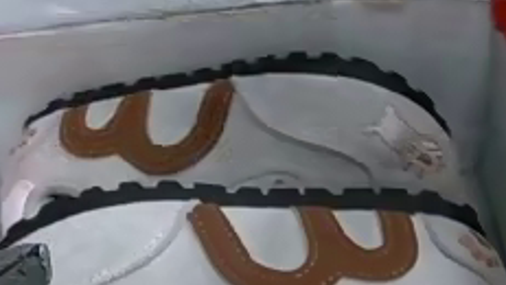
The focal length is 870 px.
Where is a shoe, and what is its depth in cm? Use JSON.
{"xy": [299, 121], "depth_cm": 26.2}
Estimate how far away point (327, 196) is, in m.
0.23
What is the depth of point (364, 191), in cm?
23.6
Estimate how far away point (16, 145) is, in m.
0.28
